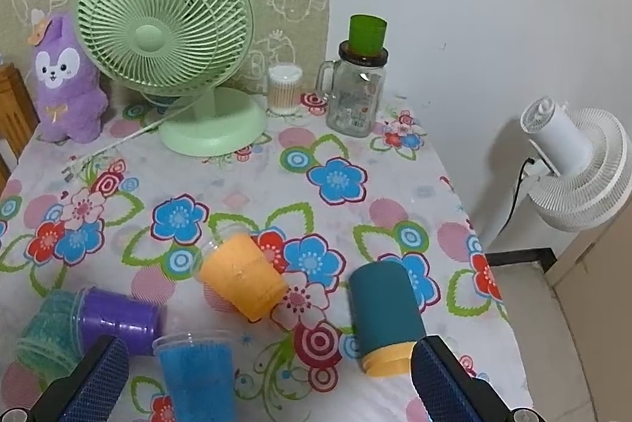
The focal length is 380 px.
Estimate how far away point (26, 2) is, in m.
0.44
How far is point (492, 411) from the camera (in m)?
0.07
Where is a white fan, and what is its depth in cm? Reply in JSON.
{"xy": [587, 178], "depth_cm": 52.7}
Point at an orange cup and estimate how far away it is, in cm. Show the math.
Position in the image: (236, 269)
Edge pixels: (221, 297), (260, 250)
Size in pixels = sqrt((260 - 221)**2 + (297 - 250)**2) = 61 px
Real size ~ 6.0 cm
Distance = focal length * real size / size in pixels = 380 * 6.0 / 61 = 37.4 cm
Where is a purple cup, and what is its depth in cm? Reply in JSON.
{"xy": [104, 313], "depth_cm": 31.9}
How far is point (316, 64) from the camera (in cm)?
61.4
